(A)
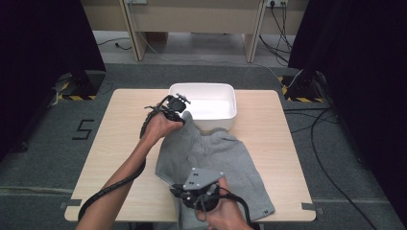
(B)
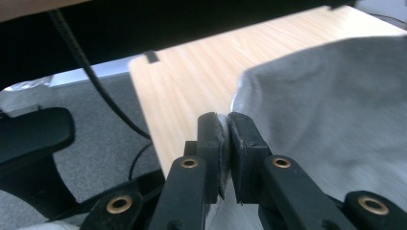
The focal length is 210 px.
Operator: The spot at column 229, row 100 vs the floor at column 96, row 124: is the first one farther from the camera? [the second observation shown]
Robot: no
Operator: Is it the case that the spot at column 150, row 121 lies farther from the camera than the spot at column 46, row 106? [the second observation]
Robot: no
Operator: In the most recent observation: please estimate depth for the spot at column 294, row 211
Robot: 2.1 inches
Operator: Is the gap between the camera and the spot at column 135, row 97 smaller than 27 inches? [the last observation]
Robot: no
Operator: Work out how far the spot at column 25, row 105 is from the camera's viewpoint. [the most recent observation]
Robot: 50.1 inches
